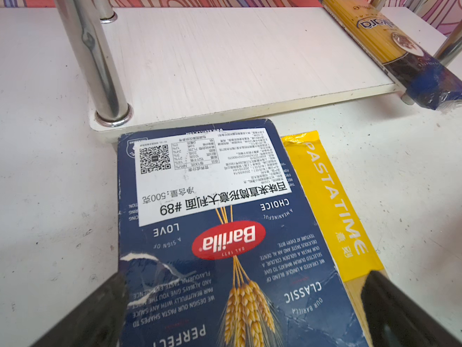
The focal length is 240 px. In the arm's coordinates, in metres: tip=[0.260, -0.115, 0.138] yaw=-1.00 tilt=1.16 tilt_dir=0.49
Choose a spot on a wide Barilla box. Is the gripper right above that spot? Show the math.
Wide Barilla box: at (238, 297)
Spot straight below the gripper: (225, 309)
Offset right in the picture ~ 0.007 m
Offset up in the picture ~ 0.006 m
Picture right, in the arm's axes = (cos(yaw), sin(yaw)) = (cos(-1.00), sin(-1.00)) = (0.540, -0.841)
Picture up, in the arm's axes = (-sin(yaw), cos(yaw)) = (0.841, 0.540)
Move = offset right * picture right + offset up * picture up = 0.007 * (0.540, -0.841) + 0.006 * (0.841, 0.540) = (0.009, -0.003) m
Target = tip + move = (0.260, -0.115) + (0.009, -0.003) = (0.269, -0.118) m
Distance to move = sqrt(0.009**2 + (-0.003)**2) = 0.009 m
Lined up (within 0.02 m)? 0.009 < 0.02, so yes
